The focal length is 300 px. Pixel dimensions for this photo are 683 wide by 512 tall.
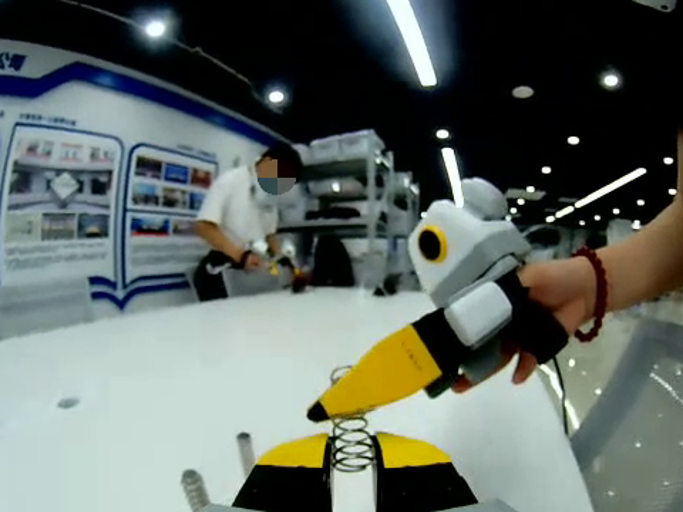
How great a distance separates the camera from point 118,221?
69.67 inches

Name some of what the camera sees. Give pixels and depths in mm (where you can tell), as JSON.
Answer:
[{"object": "person", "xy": [236, 216], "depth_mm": 1470}, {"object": "loose spring", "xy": [349, 434]}]

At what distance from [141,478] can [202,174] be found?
2779 mm

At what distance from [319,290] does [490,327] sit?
62.66 inches

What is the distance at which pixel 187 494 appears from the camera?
128 millimetres

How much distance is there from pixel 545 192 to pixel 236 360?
6.505 metres

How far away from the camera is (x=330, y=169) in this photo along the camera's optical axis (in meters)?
2.767

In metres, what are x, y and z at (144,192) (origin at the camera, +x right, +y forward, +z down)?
(-1.529, 1.967, -0.542)

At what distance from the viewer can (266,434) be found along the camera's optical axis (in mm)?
278

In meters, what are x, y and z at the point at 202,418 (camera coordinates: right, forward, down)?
(-0.170, 0.297, 0.191)

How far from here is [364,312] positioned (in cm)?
105.0

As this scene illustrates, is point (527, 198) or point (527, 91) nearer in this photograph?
point (527, 91)

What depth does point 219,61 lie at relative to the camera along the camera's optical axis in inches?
92.83

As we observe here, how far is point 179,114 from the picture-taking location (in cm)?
219.3

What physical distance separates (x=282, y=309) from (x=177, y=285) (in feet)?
5.519

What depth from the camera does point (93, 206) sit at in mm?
1554

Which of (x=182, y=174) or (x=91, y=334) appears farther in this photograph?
(x=182, y=174)
